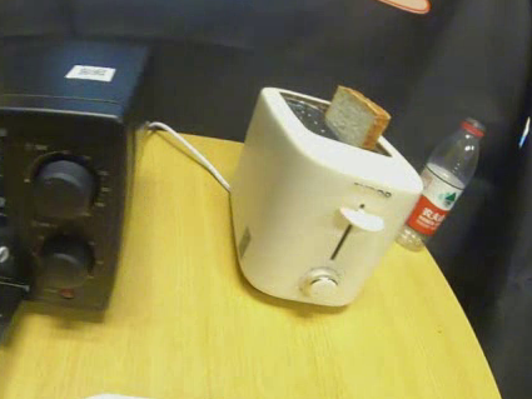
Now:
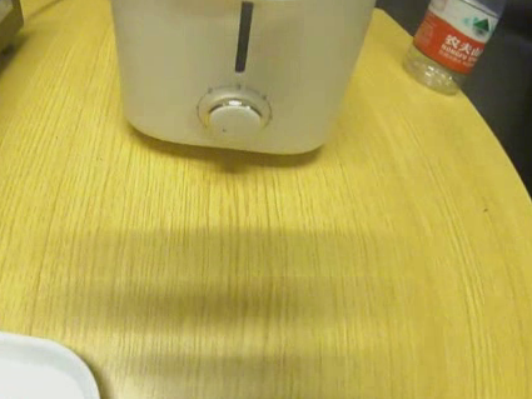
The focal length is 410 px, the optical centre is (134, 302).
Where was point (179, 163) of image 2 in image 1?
[273, 309]
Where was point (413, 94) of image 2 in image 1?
[394, 253]
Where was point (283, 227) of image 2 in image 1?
[337, 349]
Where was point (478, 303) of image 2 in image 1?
[442, 384]
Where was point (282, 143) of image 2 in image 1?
[335, 299]
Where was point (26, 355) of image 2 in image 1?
out of view
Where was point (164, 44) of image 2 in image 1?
[299, 242]
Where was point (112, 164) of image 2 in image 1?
[235, 306]
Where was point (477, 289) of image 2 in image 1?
[440, 377]
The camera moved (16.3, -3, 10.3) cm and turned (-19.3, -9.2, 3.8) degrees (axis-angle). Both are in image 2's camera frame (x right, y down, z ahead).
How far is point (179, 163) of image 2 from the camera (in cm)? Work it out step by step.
Same point in image 1: (273, 309)
Lens distortion: too large to triangulate
Depth by eye ~ 23.2 cm
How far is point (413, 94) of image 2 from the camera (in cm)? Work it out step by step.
Same point in image 1: (394, 253)
Lens distortion: too large to triangulate
Depth by eye ~ 25.6 cm
